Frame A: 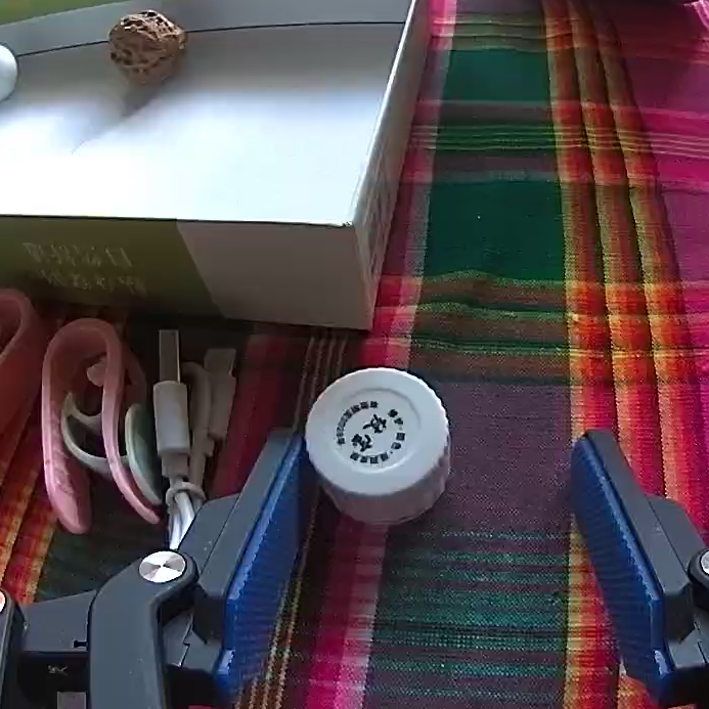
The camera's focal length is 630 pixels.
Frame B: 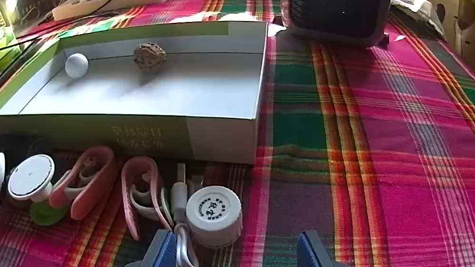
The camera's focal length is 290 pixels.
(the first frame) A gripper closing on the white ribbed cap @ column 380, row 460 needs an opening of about 2.6 cm.
